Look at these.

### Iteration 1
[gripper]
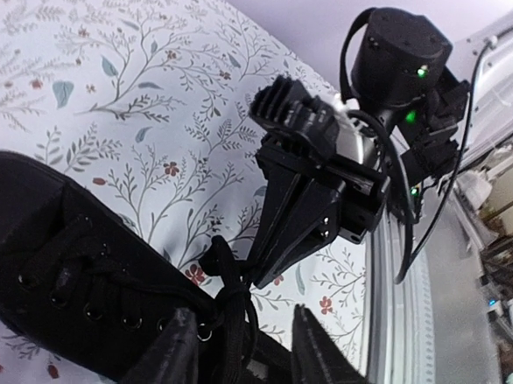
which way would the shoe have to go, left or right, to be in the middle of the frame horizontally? Right.
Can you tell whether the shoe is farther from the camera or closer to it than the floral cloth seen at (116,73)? Closer.
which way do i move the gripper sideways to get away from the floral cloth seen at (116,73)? Right.

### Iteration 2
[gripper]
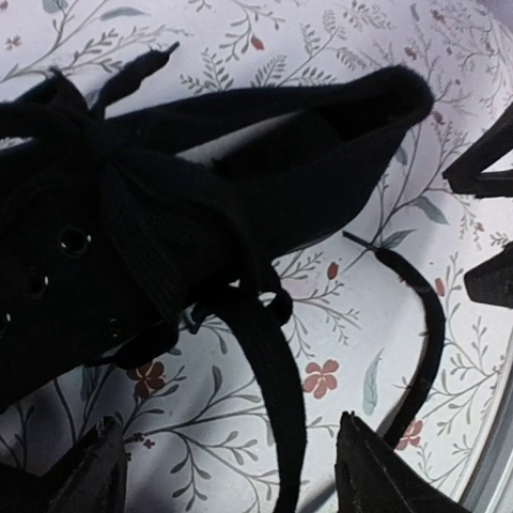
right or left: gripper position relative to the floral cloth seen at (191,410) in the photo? Right.
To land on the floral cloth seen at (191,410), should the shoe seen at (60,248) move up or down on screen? Down.
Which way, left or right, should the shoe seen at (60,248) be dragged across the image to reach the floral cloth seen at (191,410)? Right.

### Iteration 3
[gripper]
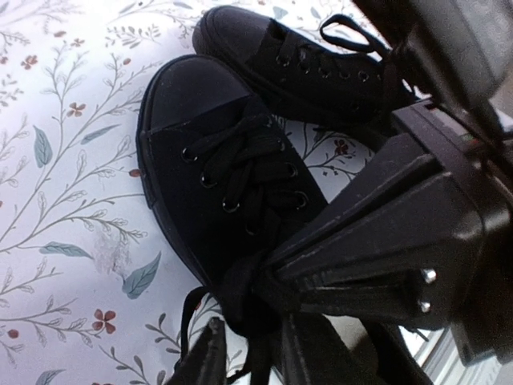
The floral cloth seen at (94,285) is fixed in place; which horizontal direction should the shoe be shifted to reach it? Left.
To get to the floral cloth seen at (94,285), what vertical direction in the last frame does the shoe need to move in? Down.
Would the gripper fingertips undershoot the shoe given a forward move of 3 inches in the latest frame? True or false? False.
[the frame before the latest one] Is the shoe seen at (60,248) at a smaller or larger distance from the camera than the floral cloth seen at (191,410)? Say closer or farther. Closer.
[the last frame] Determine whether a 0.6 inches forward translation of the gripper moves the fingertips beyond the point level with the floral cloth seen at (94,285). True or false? False.
